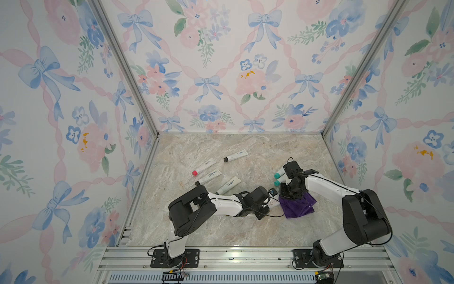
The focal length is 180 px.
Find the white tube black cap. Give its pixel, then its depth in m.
(244, 153), 1.114 m
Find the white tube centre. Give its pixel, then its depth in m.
(236, 181), 0.993 m
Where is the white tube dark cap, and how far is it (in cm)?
(215, 173), 102.3 cm
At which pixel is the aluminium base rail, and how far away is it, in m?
(279, 263), 0.754 m
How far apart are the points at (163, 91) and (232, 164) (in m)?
0.585
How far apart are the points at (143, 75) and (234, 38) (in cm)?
51.3
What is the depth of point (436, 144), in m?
0.581
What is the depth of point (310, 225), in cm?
84.8
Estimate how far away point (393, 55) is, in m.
0.748
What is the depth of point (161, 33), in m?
0.797
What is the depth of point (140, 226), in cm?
84.4
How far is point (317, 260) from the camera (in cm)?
68.8
